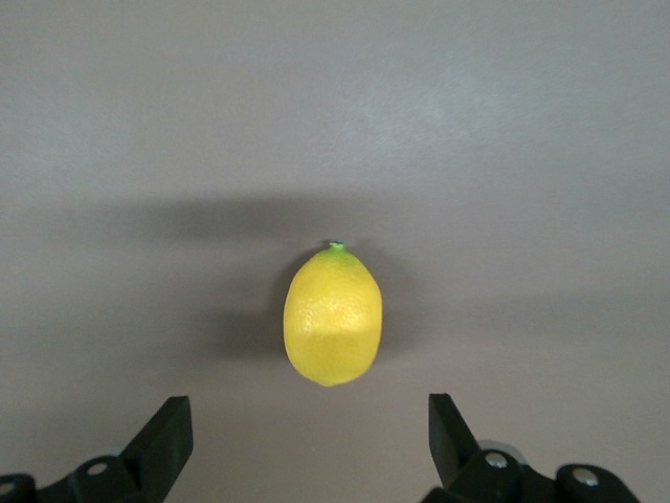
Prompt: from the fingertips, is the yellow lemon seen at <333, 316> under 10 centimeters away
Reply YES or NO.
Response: YES

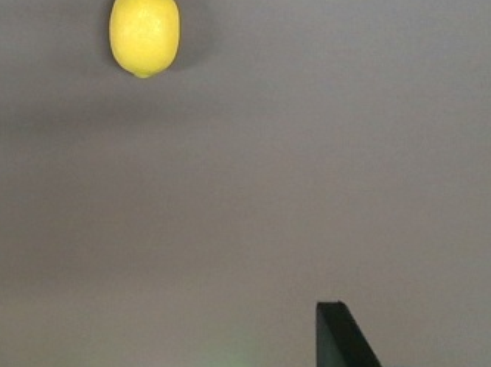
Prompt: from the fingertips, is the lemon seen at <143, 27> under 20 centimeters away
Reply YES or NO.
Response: NO

